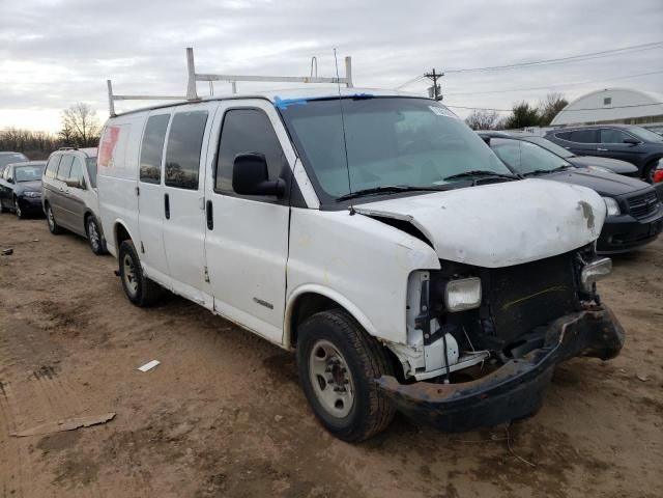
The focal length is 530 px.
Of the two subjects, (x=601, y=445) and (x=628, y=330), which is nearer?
(x=601, y=445)

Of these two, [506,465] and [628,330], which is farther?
[628,330]

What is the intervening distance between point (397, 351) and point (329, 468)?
87cm

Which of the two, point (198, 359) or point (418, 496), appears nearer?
point (418, 496)

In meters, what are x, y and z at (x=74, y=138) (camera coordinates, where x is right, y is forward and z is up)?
(-21.46, 43.97, 9.20)

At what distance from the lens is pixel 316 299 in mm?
3488

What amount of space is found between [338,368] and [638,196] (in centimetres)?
546

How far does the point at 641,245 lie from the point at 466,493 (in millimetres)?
5439

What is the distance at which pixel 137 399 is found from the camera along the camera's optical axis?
13.4ft

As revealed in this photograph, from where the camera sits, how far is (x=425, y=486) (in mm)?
2947

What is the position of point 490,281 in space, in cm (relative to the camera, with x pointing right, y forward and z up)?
(86, 286, -18)

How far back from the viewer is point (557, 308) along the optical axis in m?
3.20

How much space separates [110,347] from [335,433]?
2.88m

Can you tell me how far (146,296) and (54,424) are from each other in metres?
2.44

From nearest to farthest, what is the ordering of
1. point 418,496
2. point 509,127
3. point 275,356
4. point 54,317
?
point 418,496, point 275,356, point 54,317, point 509,127

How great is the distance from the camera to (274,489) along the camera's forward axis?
299cm

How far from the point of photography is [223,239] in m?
4.11

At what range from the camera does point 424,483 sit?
2965mm

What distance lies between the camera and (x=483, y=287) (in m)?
2.84

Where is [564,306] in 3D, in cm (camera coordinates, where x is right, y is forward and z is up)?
(142, 322, -35)

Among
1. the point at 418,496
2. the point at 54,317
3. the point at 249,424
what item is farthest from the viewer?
the point at 54,317

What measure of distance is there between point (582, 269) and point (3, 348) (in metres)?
5.30

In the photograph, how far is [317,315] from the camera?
3.27 meters
